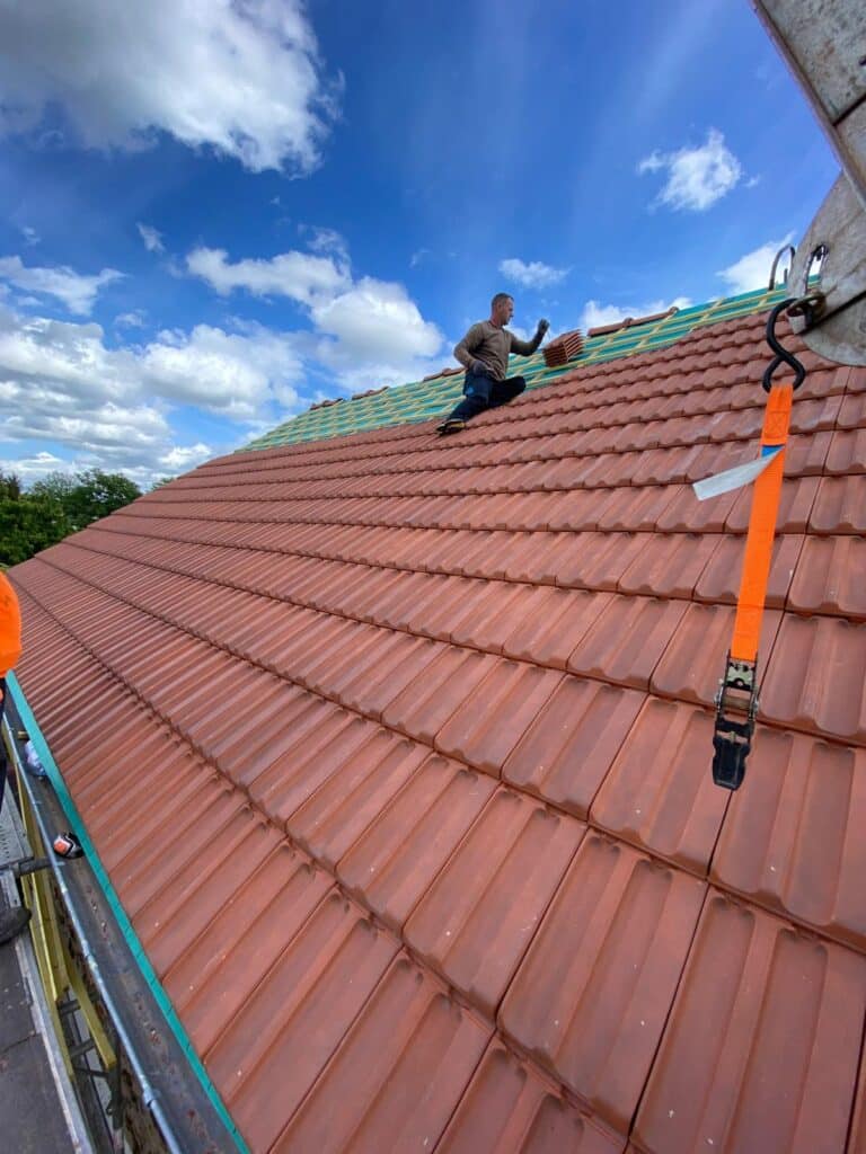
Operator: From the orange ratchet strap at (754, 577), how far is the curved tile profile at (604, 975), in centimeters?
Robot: Best guess: 49.9 centimeters.
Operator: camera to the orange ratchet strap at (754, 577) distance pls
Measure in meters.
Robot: Somewhere near 0.650 meters.
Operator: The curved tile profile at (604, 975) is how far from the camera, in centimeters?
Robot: About 66.7 centimeters from the camera.
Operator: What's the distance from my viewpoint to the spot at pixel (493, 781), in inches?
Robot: It's roughly 34.1 inches from the lens.
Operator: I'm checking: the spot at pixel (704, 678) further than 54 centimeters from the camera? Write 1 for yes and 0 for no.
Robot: 1
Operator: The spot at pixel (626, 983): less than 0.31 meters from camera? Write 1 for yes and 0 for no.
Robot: 0
